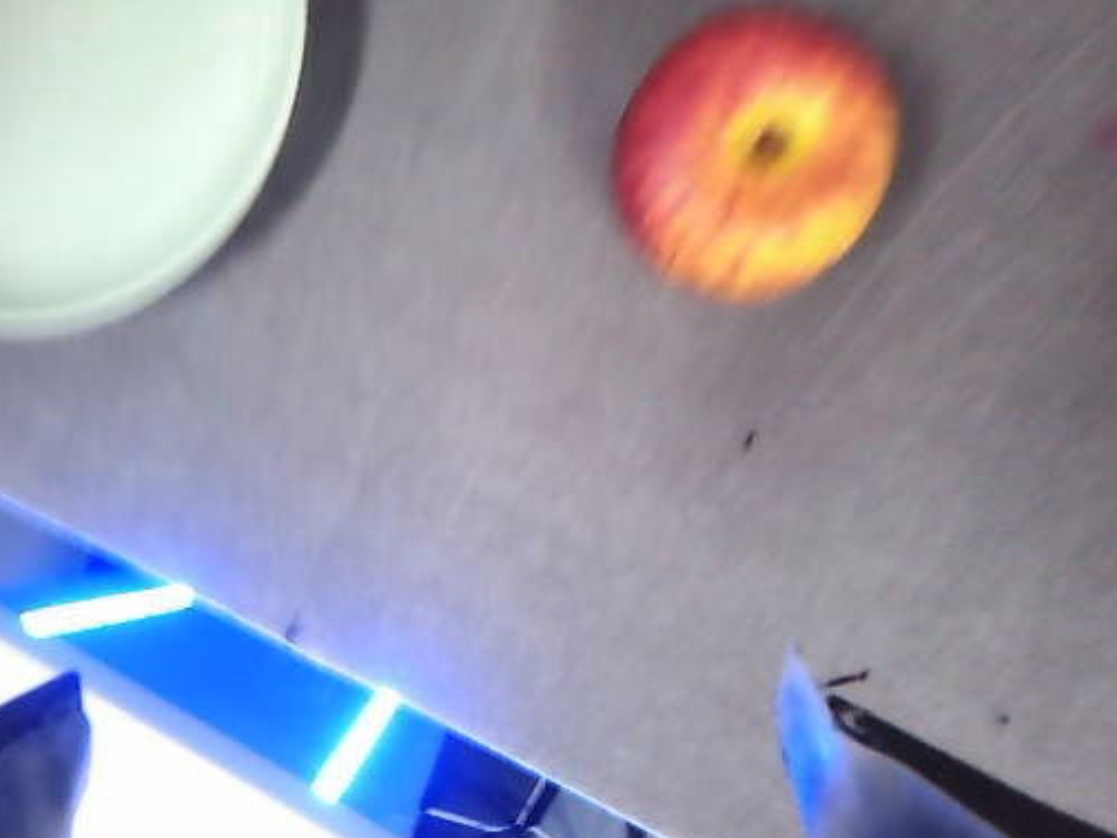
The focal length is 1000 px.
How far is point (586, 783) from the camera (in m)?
0.333
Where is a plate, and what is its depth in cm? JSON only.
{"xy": [16, 158], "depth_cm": 33.7}
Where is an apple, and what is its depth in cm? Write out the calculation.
Pixel: (754, 140)
Edges: (663, 58), (849, 244)
Span in pixels = √((849 - 663)² + (244 - 58)²) = 263 px
Physical span ≈ 6.7 cm
Depth = focal length × physical span / span in pixels = 1000 × 6.7 / 263 = 25.5 cm
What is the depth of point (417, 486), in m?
0.333
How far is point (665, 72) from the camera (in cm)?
25.6
